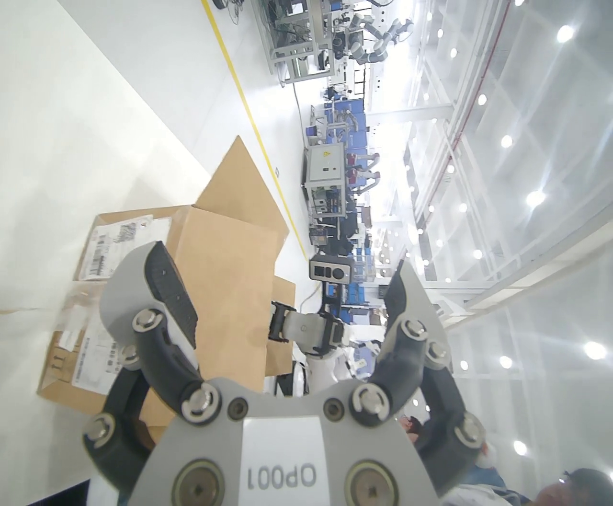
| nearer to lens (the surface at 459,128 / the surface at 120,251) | the surface at 120,251 |
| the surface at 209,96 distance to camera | 5.4ft |
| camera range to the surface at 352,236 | 20.4ft |
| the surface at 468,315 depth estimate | 17.9ft |
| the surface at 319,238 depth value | 19.6ft |
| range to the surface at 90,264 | 1.0ft |
